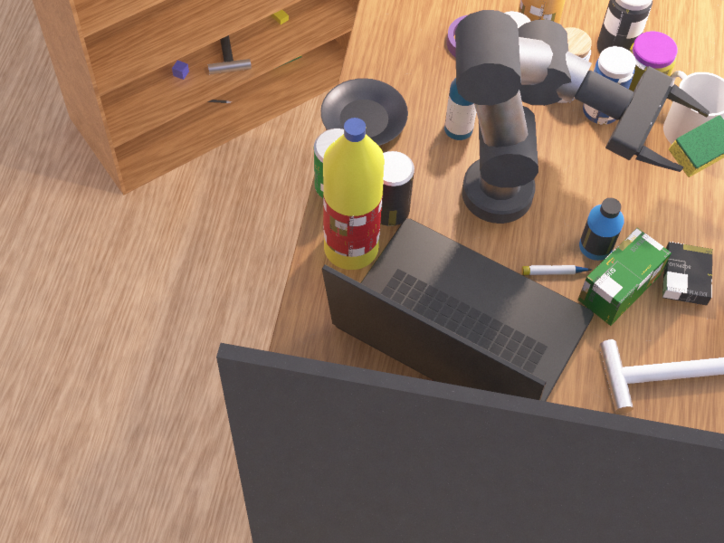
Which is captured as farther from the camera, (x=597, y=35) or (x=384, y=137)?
(x=597, y=35)

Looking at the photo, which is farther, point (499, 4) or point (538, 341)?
point (499, 4)

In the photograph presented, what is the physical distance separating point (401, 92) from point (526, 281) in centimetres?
43.2

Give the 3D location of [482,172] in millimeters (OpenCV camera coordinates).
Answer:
(186, -153, 1730)

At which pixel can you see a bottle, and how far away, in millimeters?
[352, 197], 1611 millimeters

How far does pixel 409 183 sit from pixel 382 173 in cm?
14.1

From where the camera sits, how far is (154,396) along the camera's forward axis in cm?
269.0

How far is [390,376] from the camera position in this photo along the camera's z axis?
1350mm

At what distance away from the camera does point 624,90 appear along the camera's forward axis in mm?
1720

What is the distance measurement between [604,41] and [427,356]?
0.736 meters

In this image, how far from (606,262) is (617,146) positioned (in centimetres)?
17.8

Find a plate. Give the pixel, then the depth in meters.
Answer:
(366, 106), 1.950 meters

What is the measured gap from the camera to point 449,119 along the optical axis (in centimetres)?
189.0

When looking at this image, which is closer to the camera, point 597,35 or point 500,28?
point 500,28

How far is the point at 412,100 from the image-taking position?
1.963 m

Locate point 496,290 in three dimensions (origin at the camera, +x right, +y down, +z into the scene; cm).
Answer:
(21.0, 3.0, 175.8)

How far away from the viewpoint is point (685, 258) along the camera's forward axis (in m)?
1.781

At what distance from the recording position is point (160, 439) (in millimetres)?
2636

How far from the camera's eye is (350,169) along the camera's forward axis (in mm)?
1573
